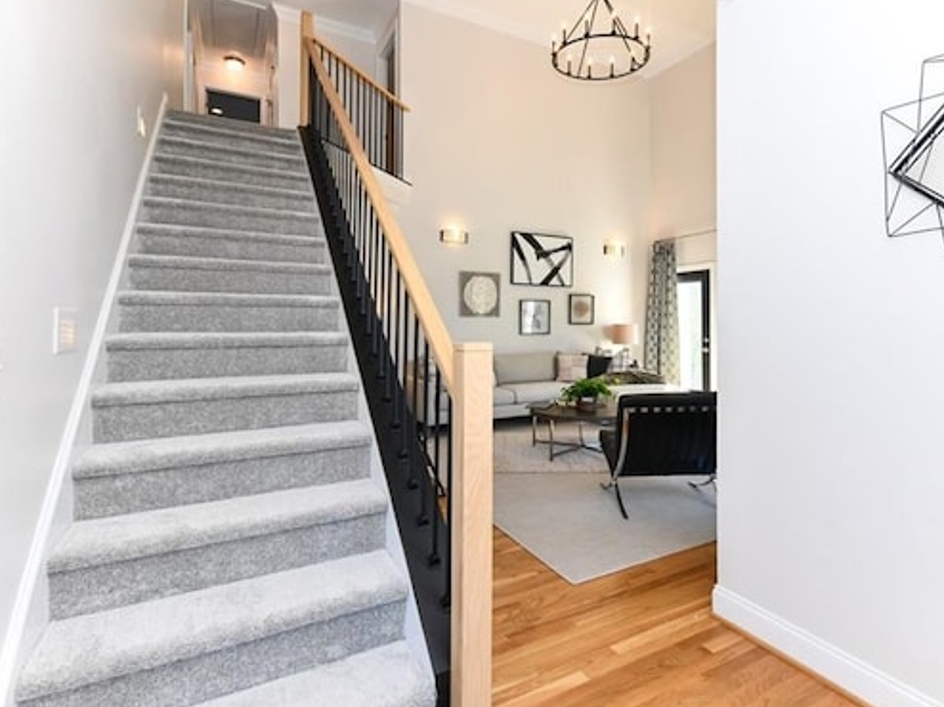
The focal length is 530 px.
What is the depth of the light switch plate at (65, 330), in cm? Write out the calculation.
Opposite edges: (58, 307), (58, 355)
Actual size ~ 15.7 cm
Size in the image = 355 - 307 = 48 px
Depth = focal length * actual size / size in the image = 530 * 15.7 / 48 = 173.4 cm
